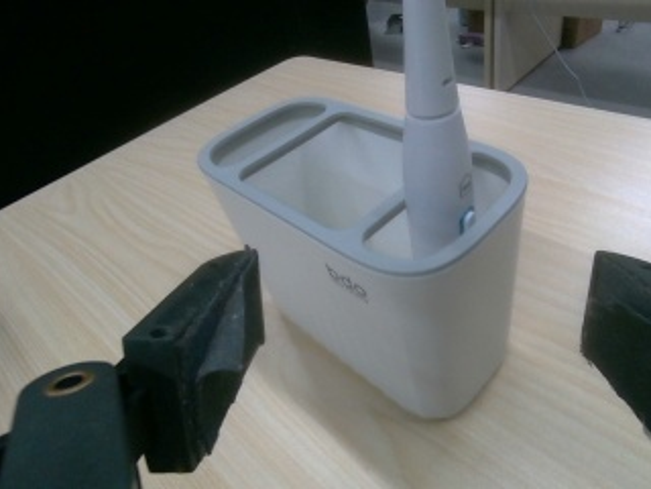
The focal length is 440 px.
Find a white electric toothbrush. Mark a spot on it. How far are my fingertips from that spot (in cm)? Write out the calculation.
Where the fingertips would meet: at (416, 270), depth ~ 11.2 cm
White electric toothbrush: at (438, 159), depth ~ 13.6 cm
Forward = object depth - fingertip depth = 13.6 - 11.2 = 2.4 cm
Right of the fingertips ~ 0.9 cm
Down from the fingertips ~ -3.2 cm
Straight-line distance = sqrt(forward**2 + right**2 + down**2) = sqrt(2.4**2 + 0.9**2 + (-3.2)**2) = 4.1 cm
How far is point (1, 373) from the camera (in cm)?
27.9
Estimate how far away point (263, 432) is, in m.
0.225
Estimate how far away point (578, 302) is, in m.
0.255
